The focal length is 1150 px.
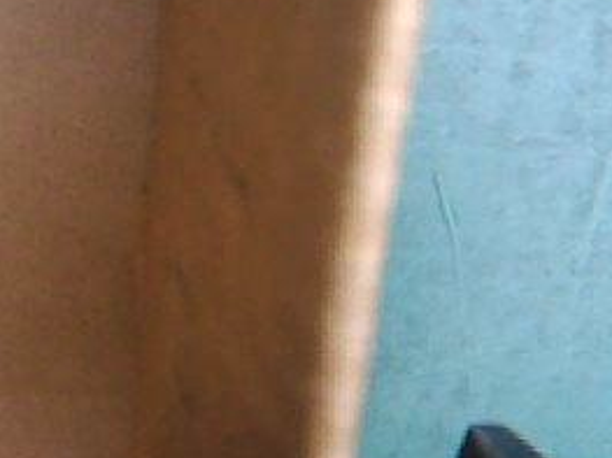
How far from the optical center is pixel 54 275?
172mm

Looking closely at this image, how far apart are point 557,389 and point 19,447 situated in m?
0.086

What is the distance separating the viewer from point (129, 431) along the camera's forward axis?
0.585ft

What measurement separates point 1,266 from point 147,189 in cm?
2.6

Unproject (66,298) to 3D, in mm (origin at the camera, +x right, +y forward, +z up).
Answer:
(-37, 173, -11)

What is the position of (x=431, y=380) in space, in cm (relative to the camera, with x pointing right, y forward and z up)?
(2.0, 18.7, -2.4)

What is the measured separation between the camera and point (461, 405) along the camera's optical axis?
0.188 metres

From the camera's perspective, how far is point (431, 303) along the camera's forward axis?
0.184m

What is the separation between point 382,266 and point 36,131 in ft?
0.188

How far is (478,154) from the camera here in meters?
0.179

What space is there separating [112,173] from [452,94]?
5.2 cm

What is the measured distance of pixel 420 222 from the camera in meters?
0.180

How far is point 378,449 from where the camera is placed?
188mm

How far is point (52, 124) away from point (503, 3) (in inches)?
2.72

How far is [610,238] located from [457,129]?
0.099ft

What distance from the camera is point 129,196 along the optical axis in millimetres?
171

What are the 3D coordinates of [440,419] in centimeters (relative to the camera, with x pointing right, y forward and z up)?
(2.1, 18.8, -3.1)

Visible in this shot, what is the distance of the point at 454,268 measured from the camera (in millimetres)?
183
